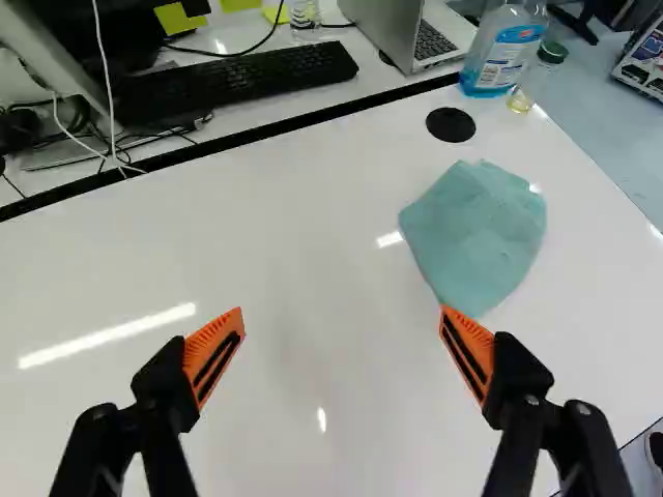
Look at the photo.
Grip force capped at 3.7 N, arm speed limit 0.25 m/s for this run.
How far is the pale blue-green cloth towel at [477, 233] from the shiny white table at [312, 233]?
They're about 21.9 centimetres apart.

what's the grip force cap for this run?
3.7 N

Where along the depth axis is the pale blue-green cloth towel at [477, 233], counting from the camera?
Estimated at 30.6 centimetres.

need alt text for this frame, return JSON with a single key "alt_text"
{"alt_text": "Two orange-tipped grippers over a glossy white table with a pale teal cloth, with a keyboard, laptop and bottles behind."}

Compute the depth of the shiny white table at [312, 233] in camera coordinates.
About 36.5 centimetres from the camera.

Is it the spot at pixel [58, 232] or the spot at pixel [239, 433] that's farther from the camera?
My answer is the spot at pixel [58, 232].

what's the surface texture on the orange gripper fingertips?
Fine ridges along the edges

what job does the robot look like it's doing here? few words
Probably folding or wiping with the cloth

